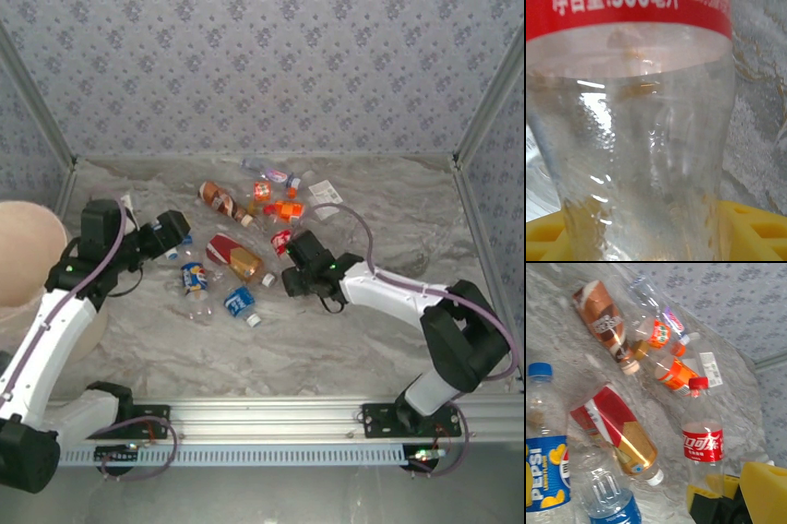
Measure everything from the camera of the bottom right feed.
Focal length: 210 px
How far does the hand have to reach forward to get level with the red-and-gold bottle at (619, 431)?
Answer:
Around 17.7 centimeters
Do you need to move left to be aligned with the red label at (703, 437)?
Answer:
No
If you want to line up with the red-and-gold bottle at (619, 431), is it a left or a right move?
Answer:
Left
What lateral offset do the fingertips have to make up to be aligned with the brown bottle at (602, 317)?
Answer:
Left 5.3 centimeters
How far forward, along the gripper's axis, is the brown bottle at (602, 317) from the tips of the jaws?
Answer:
Around 29.2 centimeters
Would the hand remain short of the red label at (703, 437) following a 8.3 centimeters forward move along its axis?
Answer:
Yes
